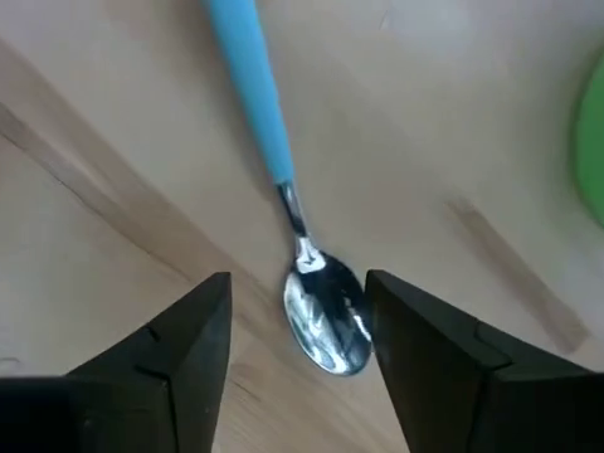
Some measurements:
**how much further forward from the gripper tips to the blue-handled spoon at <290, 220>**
Around 4.7cm forward.

